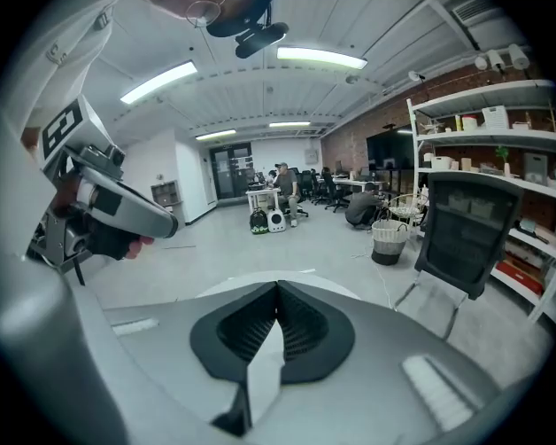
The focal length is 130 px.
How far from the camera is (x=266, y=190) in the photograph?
232.9cm

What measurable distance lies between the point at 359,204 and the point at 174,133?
169.82 inches

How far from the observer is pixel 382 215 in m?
1.827

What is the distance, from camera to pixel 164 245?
6.927ft

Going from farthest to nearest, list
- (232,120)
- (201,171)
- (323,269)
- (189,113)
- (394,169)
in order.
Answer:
(201,171) → (232,120) → (189,113) → (394,169) → (323,269)

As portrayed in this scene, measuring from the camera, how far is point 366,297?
868mm

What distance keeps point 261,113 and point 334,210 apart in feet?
10.179

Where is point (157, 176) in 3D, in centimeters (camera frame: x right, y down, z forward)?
(-312.2, -114.6, 264.6)

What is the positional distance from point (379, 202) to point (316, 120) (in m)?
3.029

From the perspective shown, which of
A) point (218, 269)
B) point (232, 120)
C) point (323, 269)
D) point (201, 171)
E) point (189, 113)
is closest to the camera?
point (323, 269)

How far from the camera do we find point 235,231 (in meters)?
2.485

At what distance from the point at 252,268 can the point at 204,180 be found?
158.64 inches

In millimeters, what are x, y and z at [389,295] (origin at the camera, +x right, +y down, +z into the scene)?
(881, 592, 812)

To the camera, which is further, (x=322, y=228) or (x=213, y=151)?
(x=213, y=151)

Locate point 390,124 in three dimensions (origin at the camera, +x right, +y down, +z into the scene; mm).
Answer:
(1826, -1562, 1452)

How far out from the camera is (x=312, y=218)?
273.2 cm

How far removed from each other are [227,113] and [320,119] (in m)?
2.553

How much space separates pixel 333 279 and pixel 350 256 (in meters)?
0.437

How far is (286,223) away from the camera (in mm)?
2609

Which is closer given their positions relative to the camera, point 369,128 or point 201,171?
point 369,128

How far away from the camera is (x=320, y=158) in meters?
4.385

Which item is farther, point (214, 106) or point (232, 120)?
point (232, 120)

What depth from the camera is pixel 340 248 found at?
1.582 m
